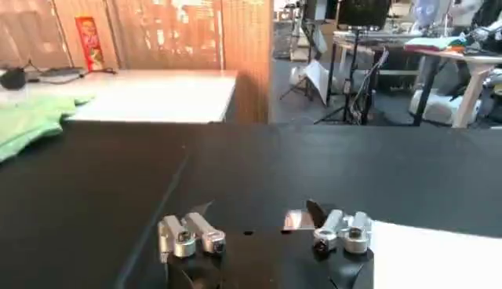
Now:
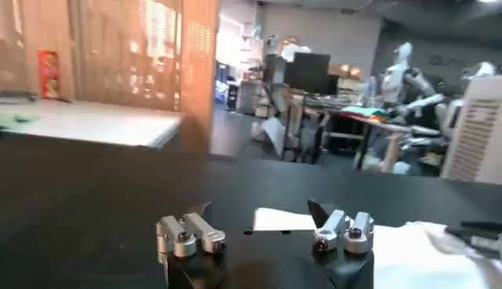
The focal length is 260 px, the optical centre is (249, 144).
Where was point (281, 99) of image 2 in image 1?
[321, 37]
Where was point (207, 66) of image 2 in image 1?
[261, 11]
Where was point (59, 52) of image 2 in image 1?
[94, 16]
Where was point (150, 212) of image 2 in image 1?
[268, 226]
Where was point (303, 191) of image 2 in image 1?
[439, 172]
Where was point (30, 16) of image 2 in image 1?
out of view
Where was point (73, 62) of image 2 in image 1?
[109, 26]
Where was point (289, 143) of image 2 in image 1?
[333, 87]
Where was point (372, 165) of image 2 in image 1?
[435, 104]
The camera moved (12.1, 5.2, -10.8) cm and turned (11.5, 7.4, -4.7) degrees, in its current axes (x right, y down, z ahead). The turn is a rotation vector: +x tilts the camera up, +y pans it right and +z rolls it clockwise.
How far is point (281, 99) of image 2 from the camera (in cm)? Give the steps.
Same point in image 1: (321, 37)
Lens distortion: small
Corrected for the turn = (321, 37) rotated by (-11.5, -7.4, 4.7) degrees = (289, 100)
Disparity in x = 289 − 281 = 8 px, too small to triangulate
Depth ≈ 406.5 cm
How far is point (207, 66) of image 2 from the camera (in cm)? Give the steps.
Same point in image 1: (261, 11)
Lens distortion: small
Corrected for the turn = (261, 11) rotated by (-11.5, -7.4, 4.7) degrees = (236, 71)
Disparity in x = 236 − 207 = 29 px
Pixels from centre = 236 − 249 = -13 px
Depth = (focal length × move right − pixels from centre × move ahead) / disparity = (260 × 12.1 − (-13) × (-10.8)) / 29 = (3146 − 140.4) / 29 = 3005.6 / 29 = 103.6 cm
